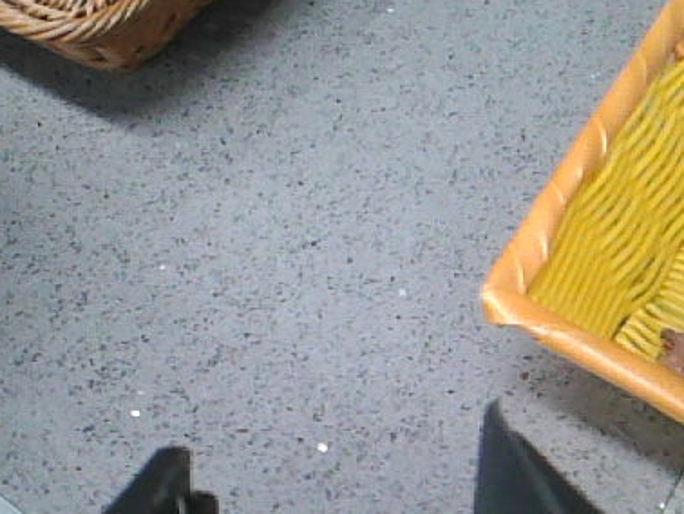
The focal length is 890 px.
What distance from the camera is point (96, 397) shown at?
34.2 cm

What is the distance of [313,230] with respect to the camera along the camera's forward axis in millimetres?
379

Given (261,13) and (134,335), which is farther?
(261,13)

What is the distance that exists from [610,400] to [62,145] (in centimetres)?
26.8

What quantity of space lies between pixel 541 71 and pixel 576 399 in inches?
6.63

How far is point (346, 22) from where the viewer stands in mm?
452

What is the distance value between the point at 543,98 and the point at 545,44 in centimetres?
3.6

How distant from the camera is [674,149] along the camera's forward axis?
342 mm

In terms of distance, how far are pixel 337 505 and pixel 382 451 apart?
0.025 meters

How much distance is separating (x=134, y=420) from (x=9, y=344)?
6.6 centimetres

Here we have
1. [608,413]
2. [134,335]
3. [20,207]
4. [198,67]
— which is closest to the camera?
[608,413]

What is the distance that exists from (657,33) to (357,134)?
0.133m

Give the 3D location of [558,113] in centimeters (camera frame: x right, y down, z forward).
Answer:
(9.8, -6.5, 40.6)

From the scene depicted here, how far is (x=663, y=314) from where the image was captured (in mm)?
328

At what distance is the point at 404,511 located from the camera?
0.308 m

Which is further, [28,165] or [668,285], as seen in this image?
[28,165]

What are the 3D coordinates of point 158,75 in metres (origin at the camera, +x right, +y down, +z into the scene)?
(-0.091, -0.090, 0.440)

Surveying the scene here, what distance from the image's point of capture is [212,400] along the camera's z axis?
33.7 centimetres

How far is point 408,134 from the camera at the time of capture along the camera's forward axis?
406 mm

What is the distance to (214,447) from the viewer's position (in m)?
0.326

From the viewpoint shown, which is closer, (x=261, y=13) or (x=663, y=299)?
(x=663, y=299)

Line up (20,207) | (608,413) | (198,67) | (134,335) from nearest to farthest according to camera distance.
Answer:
1. (608,413)
2. (134,335)
3. (20,207)
4. (198,67)

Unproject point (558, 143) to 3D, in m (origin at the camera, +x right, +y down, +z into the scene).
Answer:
(0.095, -0.050, 0.396)
